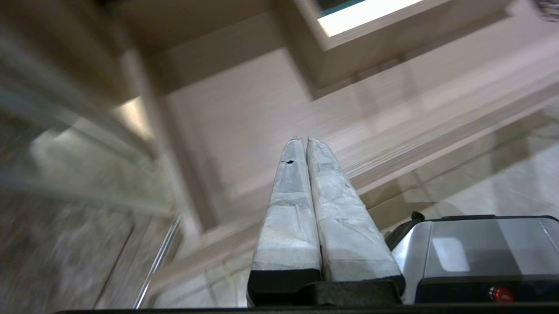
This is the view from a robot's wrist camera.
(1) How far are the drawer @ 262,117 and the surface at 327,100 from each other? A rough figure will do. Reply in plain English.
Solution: Best guess: 12cm.
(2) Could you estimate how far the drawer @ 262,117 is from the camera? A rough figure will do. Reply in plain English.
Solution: It's 49cm away.
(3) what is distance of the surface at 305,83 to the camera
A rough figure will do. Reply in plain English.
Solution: Roughly 51cm.
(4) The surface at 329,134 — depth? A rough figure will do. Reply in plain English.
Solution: It's about 48cm away.
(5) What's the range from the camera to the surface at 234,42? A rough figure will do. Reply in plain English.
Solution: I'd estimate 53cm.
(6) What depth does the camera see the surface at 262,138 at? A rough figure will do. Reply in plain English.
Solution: Looks like 48cm.
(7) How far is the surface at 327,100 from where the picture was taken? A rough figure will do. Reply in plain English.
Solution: Around 50cm.
